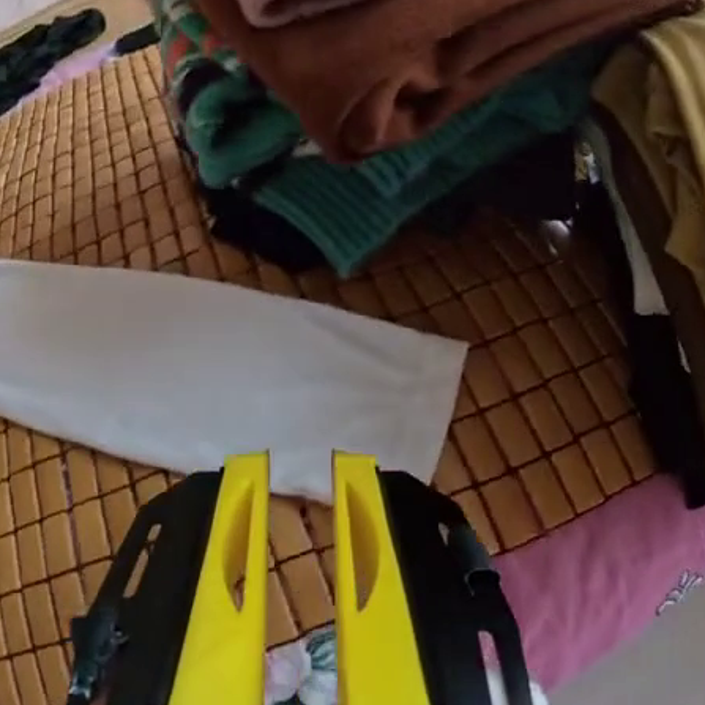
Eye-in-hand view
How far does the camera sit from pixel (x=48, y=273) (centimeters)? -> 32.3 centimeters
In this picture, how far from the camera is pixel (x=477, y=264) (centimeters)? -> 31.1 centimeters
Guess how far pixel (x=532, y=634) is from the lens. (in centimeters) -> 19.9 centimeters
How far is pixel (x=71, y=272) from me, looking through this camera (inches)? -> 12.6 inches
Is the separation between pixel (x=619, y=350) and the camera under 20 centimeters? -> nope
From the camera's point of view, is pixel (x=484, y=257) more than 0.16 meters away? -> yep
